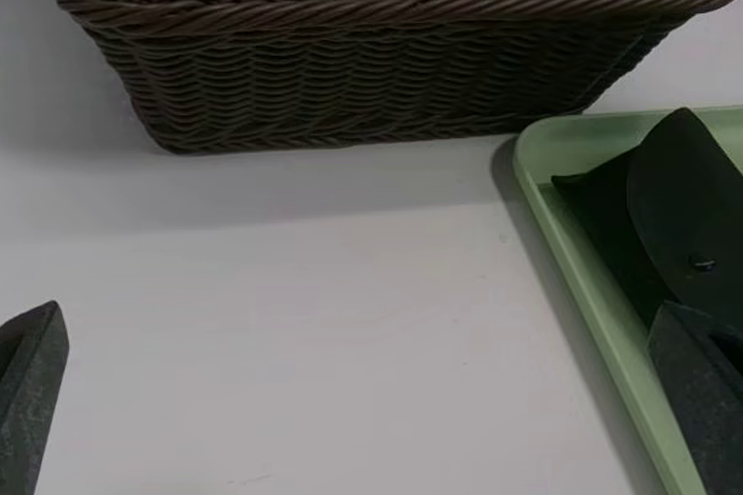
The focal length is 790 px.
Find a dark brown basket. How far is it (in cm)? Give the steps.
Location: (308, 66)
Edge pixels: (89, 33), (667, 33)
Size in the image = 667 - 89 = 578 px
Physical size ≈ 24.5 cm
Distance from the camera = focal length × physical size / size in the image = 790 × 24.5 / 578 = 33.5 cm
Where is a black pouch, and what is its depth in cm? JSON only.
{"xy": [686, 233], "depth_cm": 32.4}
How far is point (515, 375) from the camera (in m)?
0.319
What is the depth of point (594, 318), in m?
0.321
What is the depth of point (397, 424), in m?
0.303
